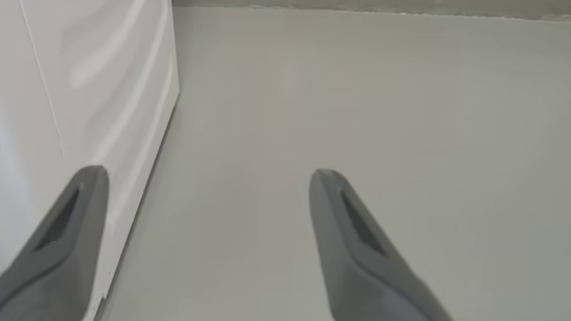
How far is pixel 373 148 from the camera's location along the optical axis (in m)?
0.697

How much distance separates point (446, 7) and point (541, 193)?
449 mm

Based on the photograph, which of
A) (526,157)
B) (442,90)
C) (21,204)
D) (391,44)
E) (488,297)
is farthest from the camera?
(391,44)

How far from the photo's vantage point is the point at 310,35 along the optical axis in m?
0.896

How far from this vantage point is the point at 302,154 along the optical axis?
68.3cm

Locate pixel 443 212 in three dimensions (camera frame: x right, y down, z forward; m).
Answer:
(0.175, 0.056, 0.622)

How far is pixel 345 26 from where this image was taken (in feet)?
3.018

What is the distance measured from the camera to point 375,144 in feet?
2.307

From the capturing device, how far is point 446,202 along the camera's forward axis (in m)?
0.634

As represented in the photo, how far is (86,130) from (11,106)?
11.9 centimetres

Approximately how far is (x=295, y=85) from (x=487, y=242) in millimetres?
342

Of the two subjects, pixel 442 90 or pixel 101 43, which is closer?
pixel 101 43

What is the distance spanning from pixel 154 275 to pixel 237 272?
8.8cm

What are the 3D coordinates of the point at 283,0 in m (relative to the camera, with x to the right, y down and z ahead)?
(0.000, -0.306, 0.961)

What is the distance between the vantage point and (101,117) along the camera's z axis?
445 millimetres

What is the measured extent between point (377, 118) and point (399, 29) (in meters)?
0.257

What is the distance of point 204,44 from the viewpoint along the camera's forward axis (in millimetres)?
863

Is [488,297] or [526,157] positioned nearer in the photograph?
[488,297]

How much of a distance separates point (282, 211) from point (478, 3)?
604mm

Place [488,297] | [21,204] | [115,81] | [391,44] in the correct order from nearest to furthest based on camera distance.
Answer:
[21,204] → [115,81] → [488,297] → [391,44]

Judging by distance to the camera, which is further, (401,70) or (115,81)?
(401,70)

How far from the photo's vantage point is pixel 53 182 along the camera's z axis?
36.6 cm

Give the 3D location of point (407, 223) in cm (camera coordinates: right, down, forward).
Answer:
(13.2, 6.8, 60.7)
